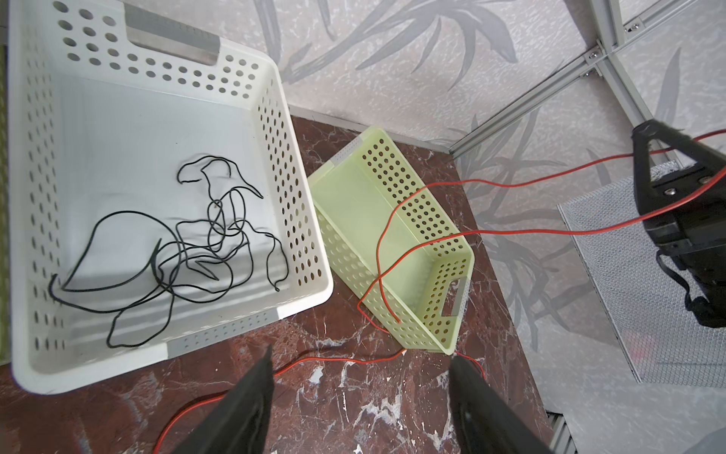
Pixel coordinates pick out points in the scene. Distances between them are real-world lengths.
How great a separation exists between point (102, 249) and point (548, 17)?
0.72 m

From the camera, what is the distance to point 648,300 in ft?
1.58

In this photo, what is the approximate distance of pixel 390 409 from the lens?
360 mm

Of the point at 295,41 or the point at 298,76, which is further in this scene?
the point at 298,76

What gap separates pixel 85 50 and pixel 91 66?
1.6 centimetres

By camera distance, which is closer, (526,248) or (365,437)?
(365,437)

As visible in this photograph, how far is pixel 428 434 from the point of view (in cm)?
38.5

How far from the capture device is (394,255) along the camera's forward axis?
18.29 inches

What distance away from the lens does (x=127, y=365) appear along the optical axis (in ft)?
0.53

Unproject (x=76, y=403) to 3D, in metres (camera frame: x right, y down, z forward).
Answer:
(-0.221, 0.128, 0.196)

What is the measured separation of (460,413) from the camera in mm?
84

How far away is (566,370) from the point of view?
2.105 feet

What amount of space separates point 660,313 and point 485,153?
494 millimetres

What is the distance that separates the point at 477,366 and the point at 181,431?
0.49 m

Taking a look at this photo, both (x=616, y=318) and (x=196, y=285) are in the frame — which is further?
(x=616, y=318)

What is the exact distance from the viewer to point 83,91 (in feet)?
0.85

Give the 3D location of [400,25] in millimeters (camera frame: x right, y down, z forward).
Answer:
(60, -288, 390)
